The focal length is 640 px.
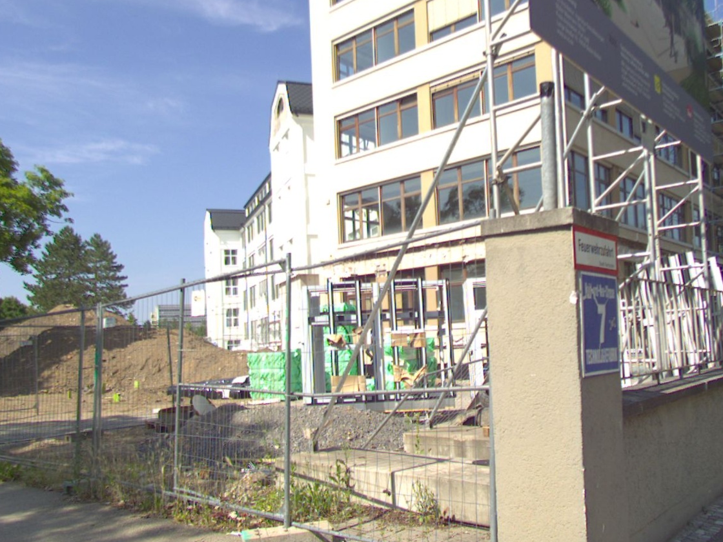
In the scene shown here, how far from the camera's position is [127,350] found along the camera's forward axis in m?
24.8

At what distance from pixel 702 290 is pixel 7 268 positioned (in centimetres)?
2783

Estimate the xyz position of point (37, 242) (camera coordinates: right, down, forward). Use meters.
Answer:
(-11.95, -0.99, 24.02)

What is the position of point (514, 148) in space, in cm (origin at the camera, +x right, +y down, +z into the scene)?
(117, -90, 495)

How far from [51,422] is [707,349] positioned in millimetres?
14560

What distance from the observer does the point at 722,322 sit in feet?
19.4

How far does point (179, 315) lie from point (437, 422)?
6.69 m

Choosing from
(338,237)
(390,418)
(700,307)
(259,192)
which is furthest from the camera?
(259,192)

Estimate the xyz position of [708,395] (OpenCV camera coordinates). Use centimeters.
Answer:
(260, 91, 475)

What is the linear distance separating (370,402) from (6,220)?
1830cm

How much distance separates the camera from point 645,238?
104ft

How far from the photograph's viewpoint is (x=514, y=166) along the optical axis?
4878 millimetres

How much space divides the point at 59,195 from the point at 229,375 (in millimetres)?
11827

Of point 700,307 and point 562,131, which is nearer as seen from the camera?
point 562,131

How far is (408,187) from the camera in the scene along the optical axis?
1230 inches

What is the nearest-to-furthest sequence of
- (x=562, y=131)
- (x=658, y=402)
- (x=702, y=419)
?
1. (x=562, y=131)
2. (x=658, y=402)
3. (x=702, y=419)

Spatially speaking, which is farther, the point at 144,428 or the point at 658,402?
the point at 144,428

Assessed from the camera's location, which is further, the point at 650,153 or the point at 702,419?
the point at 650,153

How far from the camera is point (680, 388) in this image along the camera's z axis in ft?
13.8

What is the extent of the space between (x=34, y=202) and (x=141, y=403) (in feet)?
38.3

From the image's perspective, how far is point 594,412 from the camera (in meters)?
8.08

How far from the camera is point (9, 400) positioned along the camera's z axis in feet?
70.1

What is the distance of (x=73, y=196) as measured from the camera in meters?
26.8
